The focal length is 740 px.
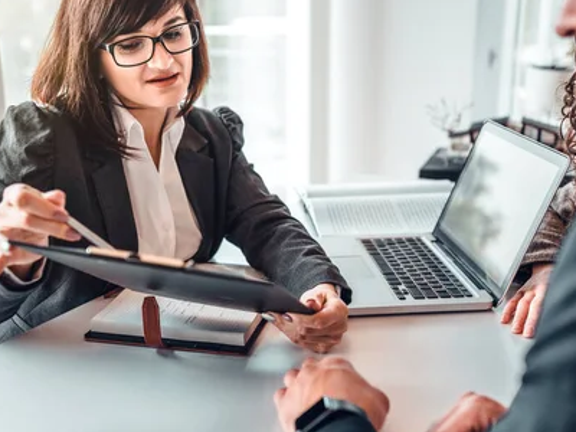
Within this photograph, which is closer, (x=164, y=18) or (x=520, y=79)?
(x=164, y=18)

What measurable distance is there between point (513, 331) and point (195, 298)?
0.48 metres

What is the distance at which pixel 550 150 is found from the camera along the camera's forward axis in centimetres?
116

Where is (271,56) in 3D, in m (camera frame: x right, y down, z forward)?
(-0.09, -0.87, 4.06)

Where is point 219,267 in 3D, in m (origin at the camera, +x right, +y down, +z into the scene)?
(-0.11, 0.08, 1.21)

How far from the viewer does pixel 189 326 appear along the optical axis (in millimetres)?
1045

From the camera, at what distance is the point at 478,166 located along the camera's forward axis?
55.3 inches

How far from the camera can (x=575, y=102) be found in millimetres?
1389

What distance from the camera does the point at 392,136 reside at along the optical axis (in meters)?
3.92

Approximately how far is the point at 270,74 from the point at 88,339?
10.5ft

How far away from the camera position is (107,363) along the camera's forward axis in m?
0.99

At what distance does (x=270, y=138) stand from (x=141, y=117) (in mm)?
2816

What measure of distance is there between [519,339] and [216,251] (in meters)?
0.69

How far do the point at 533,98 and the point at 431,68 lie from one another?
100 centimetres

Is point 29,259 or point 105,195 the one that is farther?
point 105,195

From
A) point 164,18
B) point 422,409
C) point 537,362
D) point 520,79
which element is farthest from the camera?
point 520,79

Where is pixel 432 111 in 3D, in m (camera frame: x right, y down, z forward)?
(0.74, -0.53, 3.79)

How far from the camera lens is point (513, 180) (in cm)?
125

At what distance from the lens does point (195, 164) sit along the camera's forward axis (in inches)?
58.3

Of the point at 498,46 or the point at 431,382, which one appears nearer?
the point at 431,382

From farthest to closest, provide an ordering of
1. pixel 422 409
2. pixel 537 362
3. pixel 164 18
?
1. pixel 164 18
2. pixel 422 409
3. pixel 537 362

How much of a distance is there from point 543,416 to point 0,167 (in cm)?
102

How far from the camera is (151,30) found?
1.32 m
